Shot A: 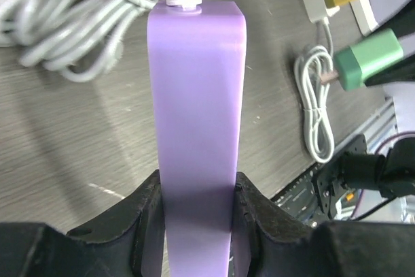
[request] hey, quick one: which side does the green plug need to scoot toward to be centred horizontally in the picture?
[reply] left
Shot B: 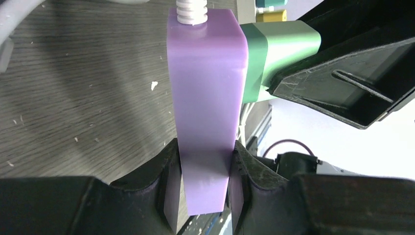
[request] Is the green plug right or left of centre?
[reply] right
